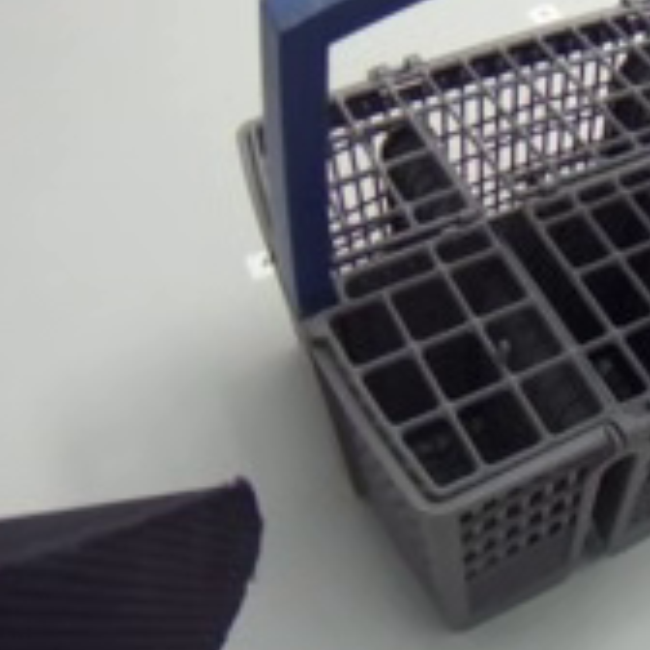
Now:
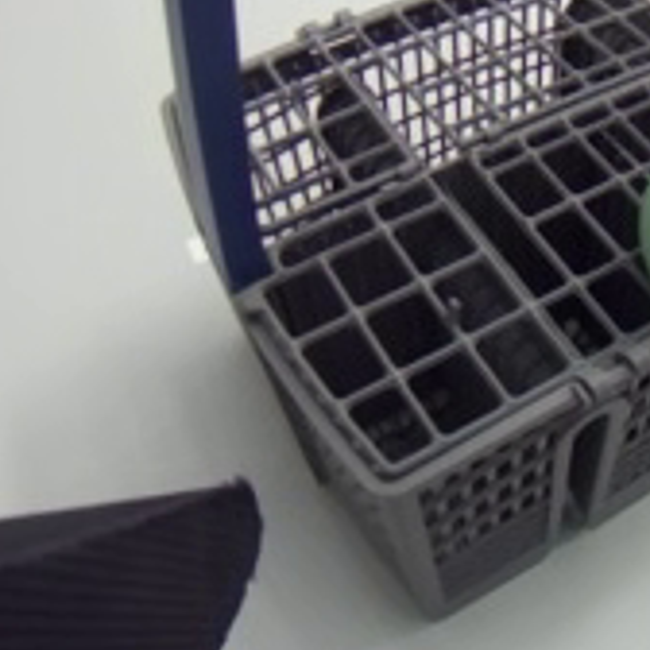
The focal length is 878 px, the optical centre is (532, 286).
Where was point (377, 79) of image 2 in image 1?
[440, 121]
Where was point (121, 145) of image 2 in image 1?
[182, 151]
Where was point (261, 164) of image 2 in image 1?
[331, 198]
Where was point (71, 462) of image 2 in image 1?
[118, 462]
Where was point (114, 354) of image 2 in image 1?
[164, 361]
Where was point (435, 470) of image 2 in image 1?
[476, 495]
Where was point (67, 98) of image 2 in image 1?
[126, 108]
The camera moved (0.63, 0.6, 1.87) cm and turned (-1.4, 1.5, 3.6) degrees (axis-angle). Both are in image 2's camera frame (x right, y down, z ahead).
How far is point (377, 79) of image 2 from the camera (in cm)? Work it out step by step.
Match in image 1: (440, 121)
Lens distortion: too large to triangulate
Depth ≈ 27.7 cm
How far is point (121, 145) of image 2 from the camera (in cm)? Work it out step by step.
Match in image 1: (182, 151)
Lens distortion: too large to triangulate
Depth ≈ 40.0 cm
